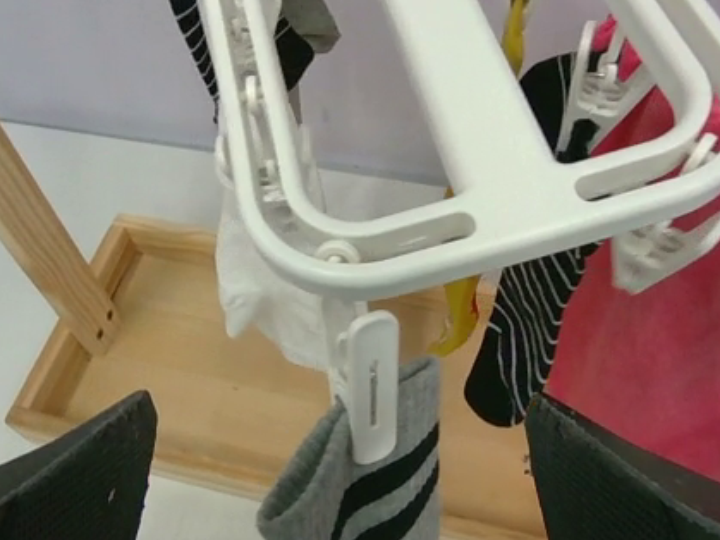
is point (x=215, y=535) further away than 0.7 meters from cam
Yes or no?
no
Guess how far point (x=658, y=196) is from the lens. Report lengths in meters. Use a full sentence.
The distance from the camera to point (x=658, y=196) is 0.154 meters.
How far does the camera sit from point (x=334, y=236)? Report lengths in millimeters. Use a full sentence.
From where the picture was taken, point (x=334, y=236) is about 155 millimeters away.
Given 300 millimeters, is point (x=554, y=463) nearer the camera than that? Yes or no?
yes
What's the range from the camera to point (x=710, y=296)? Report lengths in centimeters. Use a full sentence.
Seen from the camera, point (x=710, y=296) lies at a depth of 34.8 centimeters.
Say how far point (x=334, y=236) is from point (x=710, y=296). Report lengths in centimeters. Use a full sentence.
Measured point to point, point (x=334, y=236) and point (x=710, y=296) are 26.9 centimeters apart.
